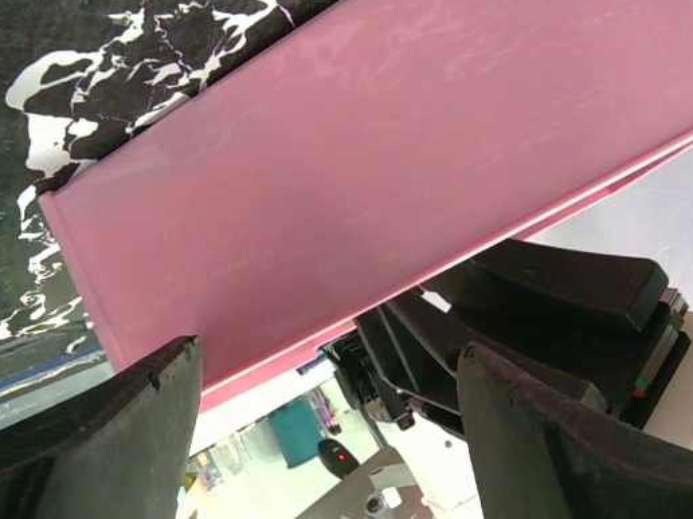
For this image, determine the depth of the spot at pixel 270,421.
108.2 in
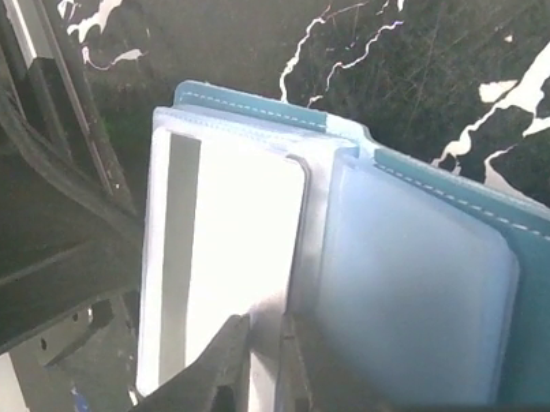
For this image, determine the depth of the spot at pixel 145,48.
8.4 in
